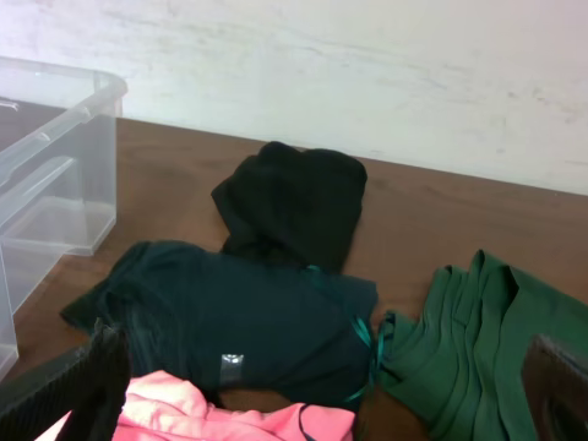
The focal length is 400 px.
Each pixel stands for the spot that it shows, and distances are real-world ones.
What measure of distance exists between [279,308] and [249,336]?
0.032 m

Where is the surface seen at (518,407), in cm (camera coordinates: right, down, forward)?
(13.0, 10.8, 21.8)

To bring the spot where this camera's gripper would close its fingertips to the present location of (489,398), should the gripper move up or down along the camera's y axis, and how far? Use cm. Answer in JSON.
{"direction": "down", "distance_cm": 7.0}

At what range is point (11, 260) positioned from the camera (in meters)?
0.257

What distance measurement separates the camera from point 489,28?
501 mm

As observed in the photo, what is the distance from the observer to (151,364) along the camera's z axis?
0.794 feet

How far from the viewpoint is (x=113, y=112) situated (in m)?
0.336

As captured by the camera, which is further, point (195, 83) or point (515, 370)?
point (195, 83)

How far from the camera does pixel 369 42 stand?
52.7 centimetres

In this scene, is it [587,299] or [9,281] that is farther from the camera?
[587,299]

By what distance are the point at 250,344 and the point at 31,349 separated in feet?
0.483

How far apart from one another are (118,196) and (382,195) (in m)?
0.313

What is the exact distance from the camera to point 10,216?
0.768 ft

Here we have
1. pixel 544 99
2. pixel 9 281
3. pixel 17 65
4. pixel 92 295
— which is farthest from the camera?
pixel 544 99

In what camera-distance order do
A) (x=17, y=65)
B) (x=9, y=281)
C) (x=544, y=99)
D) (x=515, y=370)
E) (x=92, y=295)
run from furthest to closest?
(x=544, y=99) → (x=17, y=65) → (x=92, y=295) → (x=9, y=281) → (x=515, y=370)

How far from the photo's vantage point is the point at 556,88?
0.528 m

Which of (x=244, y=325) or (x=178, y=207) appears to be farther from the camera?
(x=178, y=207)

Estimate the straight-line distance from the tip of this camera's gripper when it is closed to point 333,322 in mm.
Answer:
180

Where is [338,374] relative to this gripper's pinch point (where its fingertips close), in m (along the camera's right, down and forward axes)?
(0.021, 0.062, 0.154)

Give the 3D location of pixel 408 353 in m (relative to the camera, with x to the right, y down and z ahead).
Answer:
(0.072, 0.083, 0.243)

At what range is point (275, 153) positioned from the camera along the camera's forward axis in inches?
16.24

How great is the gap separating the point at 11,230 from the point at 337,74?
1.438ft

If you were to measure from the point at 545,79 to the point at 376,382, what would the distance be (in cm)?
50.3

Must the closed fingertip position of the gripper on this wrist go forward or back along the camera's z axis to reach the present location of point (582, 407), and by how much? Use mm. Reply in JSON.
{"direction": "back", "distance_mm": 24}

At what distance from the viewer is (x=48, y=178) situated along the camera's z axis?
10.39 inches

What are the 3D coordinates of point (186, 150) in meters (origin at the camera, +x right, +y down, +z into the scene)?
(-0.145, -0.096, 0.555)

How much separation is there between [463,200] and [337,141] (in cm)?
20.5
